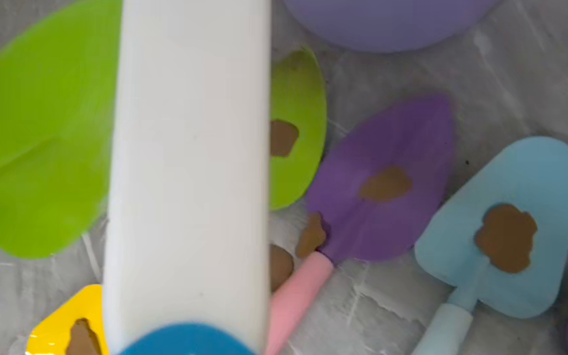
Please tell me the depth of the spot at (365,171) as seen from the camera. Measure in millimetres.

The picture puts the spot at (365,171) at a depth of 302 mm.

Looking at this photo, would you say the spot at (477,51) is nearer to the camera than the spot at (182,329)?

nope

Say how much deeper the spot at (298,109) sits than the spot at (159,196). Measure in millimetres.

Relative to the camera, the spot at (298,109) is deeper than the spot at (159,196) by 223 mm.

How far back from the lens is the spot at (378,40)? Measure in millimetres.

The distance from the camera to the spot at (378,40) comes out to 315 mm.

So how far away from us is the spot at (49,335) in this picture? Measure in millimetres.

The picture puts the spot at (49,335) at a depth of 259 mm.

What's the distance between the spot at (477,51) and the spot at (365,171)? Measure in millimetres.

The distance of the spot at (477,51) from the spot at (365,171) is about 102 mm.

